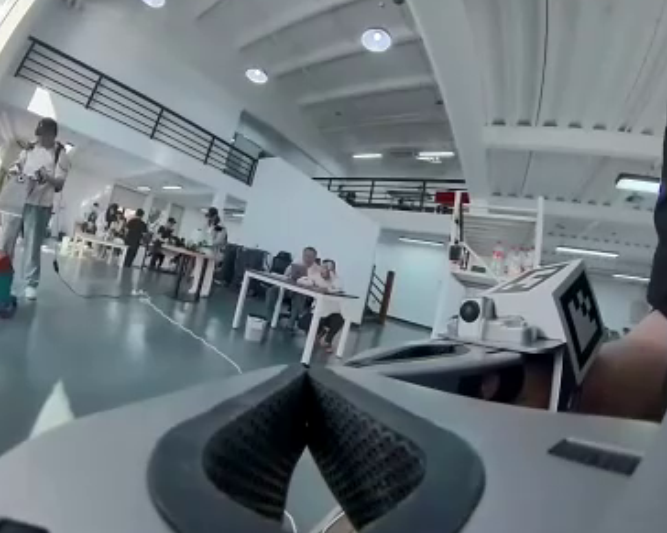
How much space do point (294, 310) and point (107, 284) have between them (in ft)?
9.14

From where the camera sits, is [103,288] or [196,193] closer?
[103,288]

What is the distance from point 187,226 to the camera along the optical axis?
317.74 inches

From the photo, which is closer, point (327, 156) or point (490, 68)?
point (490, 68)

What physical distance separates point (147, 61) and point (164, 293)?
16.548 feet

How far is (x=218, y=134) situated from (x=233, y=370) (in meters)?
6.41

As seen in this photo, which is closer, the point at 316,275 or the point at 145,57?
the point at 316,275

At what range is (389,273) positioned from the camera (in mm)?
6880

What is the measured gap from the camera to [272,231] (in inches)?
260.74

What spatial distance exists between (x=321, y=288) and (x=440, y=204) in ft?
15.29

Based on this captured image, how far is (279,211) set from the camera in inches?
261.12

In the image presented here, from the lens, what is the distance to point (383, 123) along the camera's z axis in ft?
26.28

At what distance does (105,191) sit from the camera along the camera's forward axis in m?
7.13

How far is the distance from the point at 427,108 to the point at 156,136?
705.7 centimetres

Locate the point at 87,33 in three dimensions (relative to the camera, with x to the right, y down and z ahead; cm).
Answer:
(-468.1, -438.5, 296.5)

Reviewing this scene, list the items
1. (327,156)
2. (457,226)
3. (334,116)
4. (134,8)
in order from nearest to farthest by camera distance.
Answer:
(457,226) → (134,8) → (334,116) → (327,156)

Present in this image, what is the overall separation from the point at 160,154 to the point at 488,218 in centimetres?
629.3

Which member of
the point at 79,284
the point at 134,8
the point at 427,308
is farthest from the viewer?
the point at 427,308

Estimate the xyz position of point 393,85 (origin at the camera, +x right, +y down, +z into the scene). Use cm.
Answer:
(163.8, -462.4, 623.3)

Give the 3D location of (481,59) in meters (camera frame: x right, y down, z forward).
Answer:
(1.455, -1.898, 2.065)

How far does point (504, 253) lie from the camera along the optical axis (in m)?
1.83

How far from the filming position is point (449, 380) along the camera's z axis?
0.15 m

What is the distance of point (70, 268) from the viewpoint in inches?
132.04
